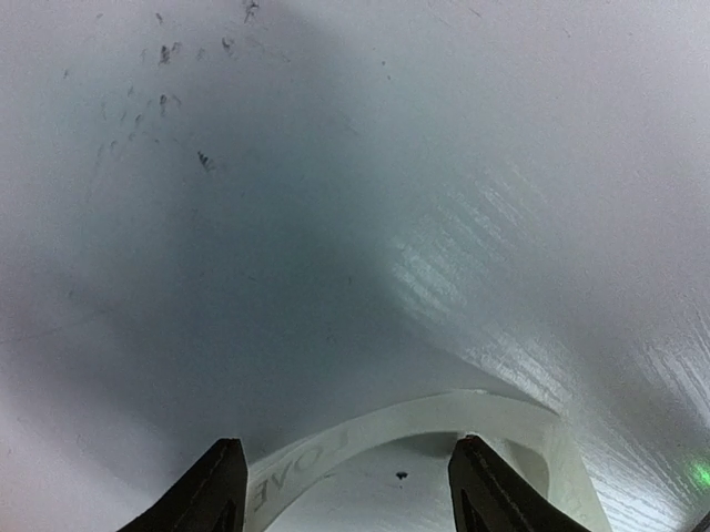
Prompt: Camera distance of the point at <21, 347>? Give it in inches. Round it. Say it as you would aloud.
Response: four inches

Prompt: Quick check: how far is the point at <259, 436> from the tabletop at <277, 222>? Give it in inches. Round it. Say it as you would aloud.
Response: two inches

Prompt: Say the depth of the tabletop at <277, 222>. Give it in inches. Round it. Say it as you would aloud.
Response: four inches

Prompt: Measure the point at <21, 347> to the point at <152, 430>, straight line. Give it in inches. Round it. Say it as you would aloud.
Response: two inches

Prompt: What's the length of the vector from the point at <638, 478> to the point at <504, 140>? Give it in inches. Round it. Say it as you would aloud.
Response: five inches

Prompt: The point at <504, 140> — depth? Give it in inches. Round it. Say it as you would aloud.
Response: three inches

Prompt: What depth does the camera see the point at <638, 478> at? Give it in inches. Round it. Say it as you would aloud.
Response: four inches

